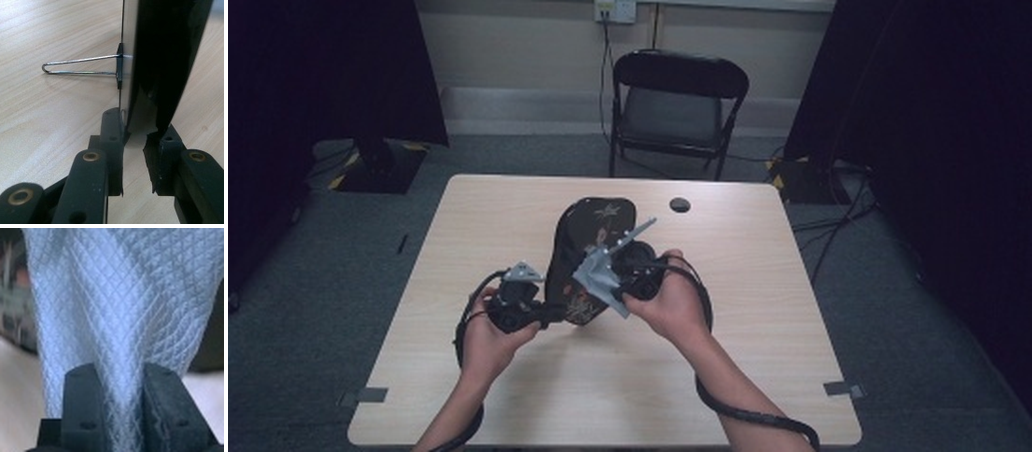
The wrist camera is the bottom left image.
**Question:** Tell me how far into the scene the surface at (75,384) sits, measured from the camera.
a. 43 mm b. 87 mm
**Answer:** b

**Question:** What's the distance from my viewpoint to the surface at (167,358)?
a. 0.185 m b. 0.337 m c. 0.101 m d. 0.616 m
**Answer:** c

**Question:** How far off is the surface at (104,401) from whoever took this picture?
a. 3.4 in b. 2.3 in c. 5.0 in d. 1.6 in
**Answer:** a

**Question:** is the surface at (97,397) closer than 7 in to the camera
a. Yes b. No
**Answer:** a

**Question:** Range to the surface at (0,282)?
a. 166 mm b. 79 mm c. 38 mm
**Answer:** a

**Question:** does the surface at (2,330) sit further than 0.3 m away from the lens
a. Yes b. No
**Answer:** b

